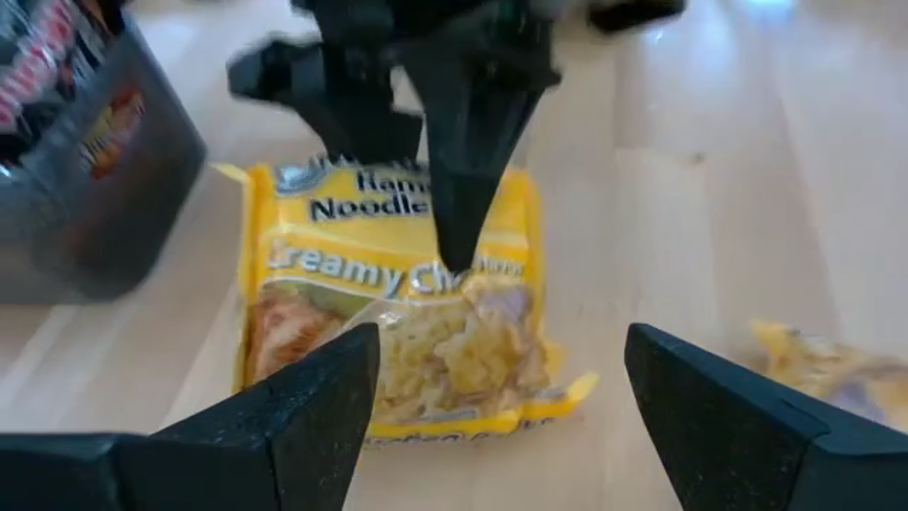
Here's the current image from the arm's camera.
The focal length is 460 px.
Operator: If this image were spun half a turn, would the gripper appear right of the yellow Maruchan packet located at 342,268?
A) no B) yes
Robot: A
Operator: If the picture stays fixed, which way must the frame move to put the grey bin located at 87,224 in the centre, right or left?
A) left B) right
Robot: A
